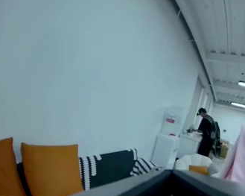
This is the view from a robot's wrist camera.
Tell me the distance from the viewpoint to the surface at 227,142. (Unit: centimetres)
It's about 302.5 centimetres away.
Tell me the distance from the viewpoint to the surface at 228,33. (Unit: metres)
Maybe 1.341 metres.
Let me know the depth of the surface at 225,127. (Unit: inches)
147.2 inches from the camera.
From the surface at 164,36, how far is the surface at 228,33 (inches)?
~51.1 inches
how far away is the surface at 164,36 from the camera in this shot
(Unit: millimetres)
Its depth is about 1430 millimetres.
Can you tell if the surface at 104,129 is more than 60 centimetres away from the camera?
yes
